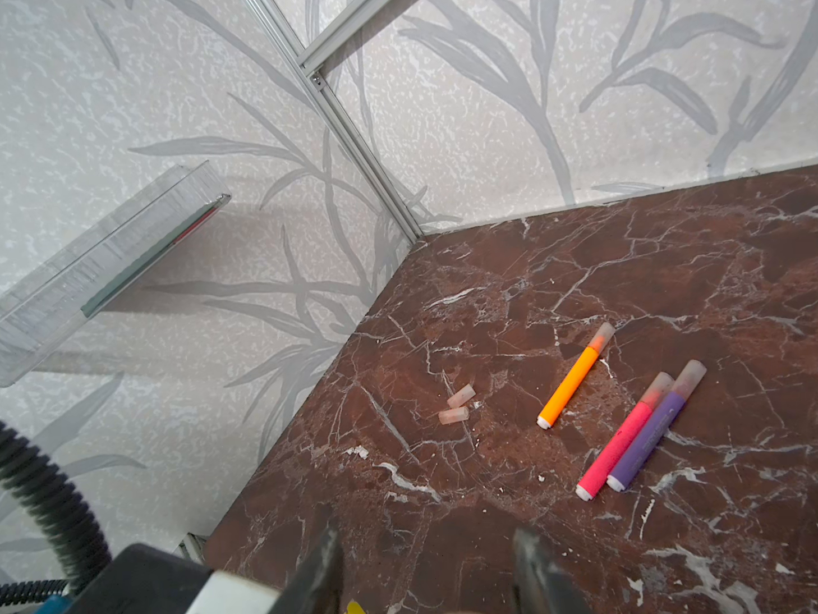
Operator: How far left or right should I steer the arm to line up with the purple pen at column 655, row 428, in inches? No need to be exact. Just the number. Count right as positive.
Robot: 8
Operator: Are the gripper fingertips closer than 7 inches to the orange pen at column 591, row 353? Reply YES or NO.
Robot: NO.
Operator: Does the pen cap at column 692, row 372 sit on the left-hand side of the gripper in this picture? Reply YES or NO.
Robot: NO.
Operator: What's the z-distance of the purple pen at column 655, row 428 from the camera, in inches? No need to be exact. Just the number.
Robot: 13
